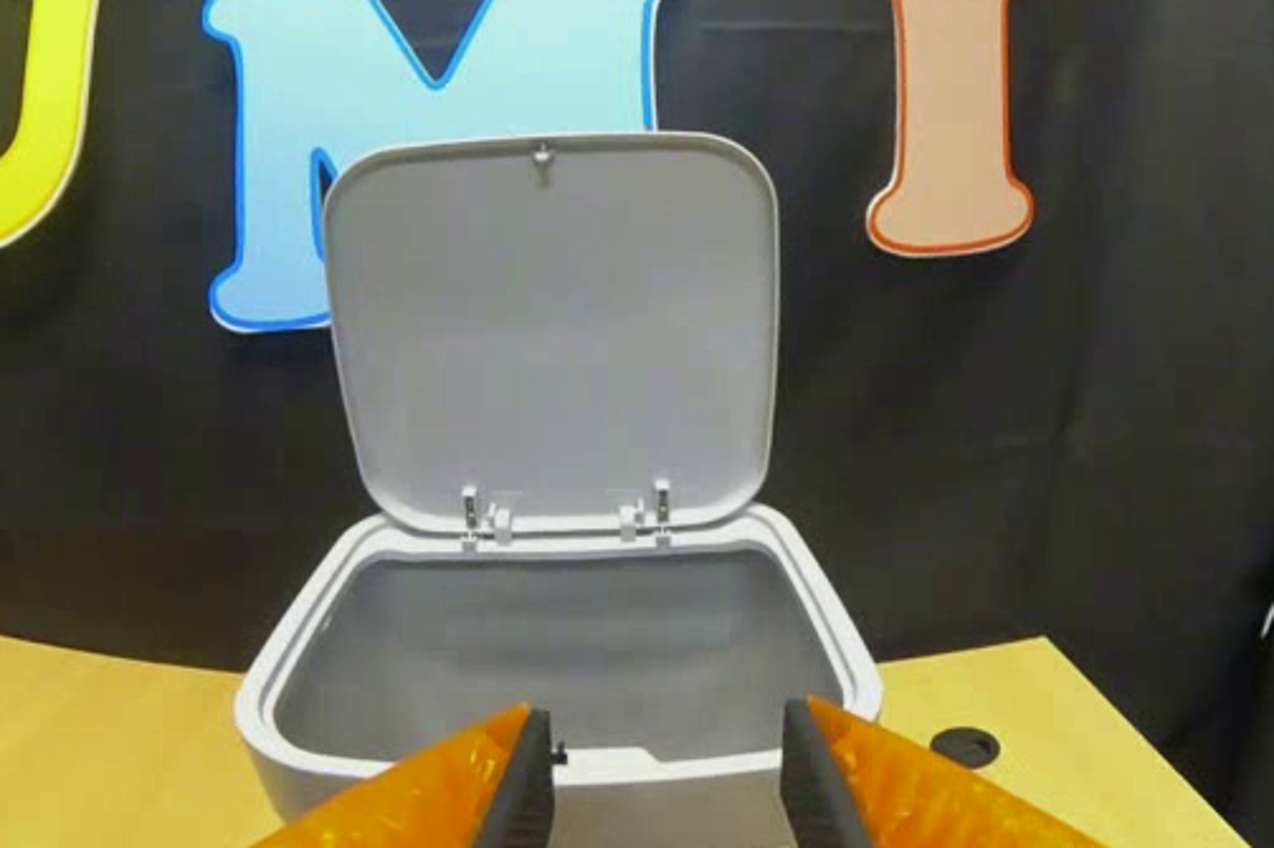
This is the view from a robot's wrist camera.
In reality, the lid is 7.4 inches wide.
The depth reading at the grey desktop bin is 14.5 inches.
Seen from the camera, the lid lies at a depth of 12.8 inches.
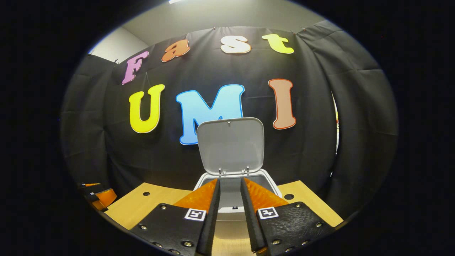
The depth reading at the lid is 12.3 inches.
